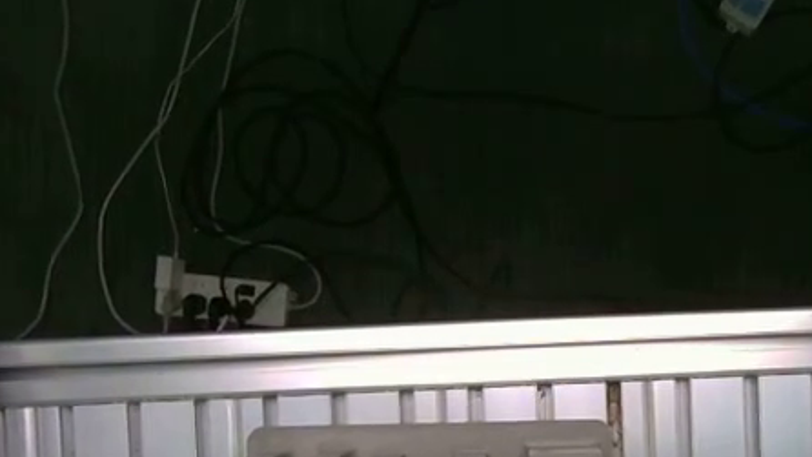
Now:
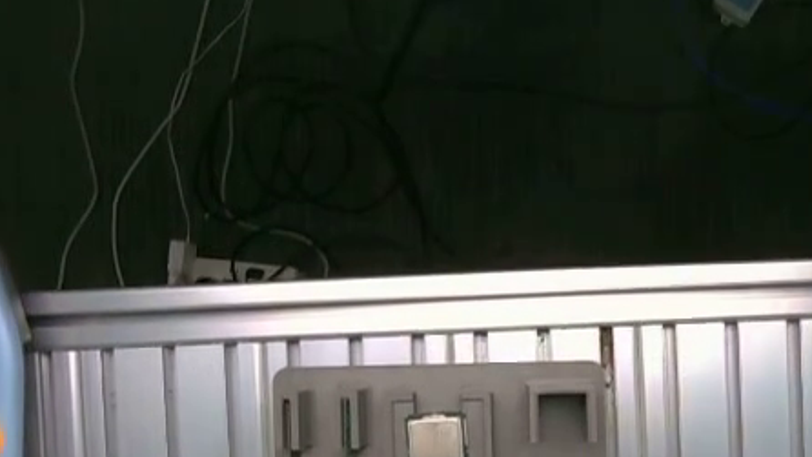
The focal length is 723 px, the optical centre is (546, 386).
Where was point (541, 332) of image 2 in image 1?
[542, 387]
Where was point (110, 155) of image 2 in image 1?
[95, 168]
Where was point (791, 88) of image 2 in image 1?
[799, 97]
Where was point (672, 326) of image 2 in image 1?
[686, 381]
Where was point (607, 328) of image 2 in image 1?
[614, 383]
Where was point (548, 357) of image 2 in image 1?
[550, 416]
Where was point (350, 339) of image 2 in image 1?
[333, 395]
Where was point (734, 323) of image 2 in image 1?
[754, 377]
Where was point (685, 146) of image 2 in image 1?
[690, 158]
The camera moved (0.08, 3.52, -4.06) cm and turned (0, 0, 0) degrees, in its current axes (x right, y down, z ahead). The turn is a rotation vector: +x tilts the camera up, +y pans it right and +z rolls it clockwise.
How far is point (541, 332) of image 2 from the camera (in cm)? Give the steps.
In image 1: (542, 387)
Lens distortion: small
With the camera's turn undone = (542, 387) rotated by (0, 0, 0) degrees = (542, 387)
Shift in y = 387 - 332 = 55 px
Pixels from centre = 387 - 386 = 1 px
Depth = (focal length × move down - pixels from centre × move ahead) / shift = (723 × 3.52 - 1 × (-4.06)) / 55 = (2544.96 - (-4.06)) / 55 = 2549.02 / 55 = 46.3 cm
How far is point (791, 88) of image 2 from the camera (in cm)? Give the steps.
In image 1: (799, 97)
Lens distortion: small
With the camera's turn undone = (799, 97) rotated by (0, 0, 0) degrees = (799, 97)
Shift in y = 97 - 88 = 9 px, too small to triangulate
Estimated depth ≈ 129.5 cm
